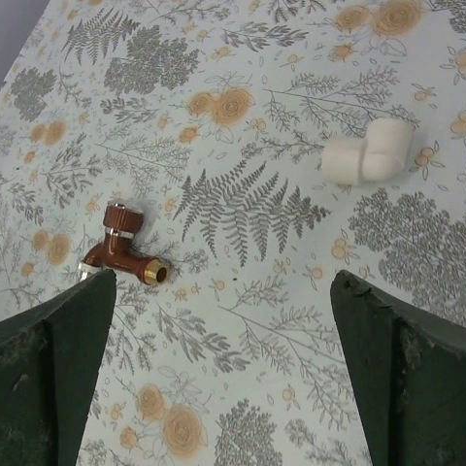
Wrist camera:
Which way should a wrist camera swing, left or right, to re-center its view from the dark red-brown faucet seen at (114,252) to the white pipe fitting seen at (352,160)?
A: right
B: left
=> A
Swinging the camera to the left, is the dark red-brown faucet seen at (114,252) lost from view later or earlier than the middle of the current shot?
A: earlier
B: later
=> B
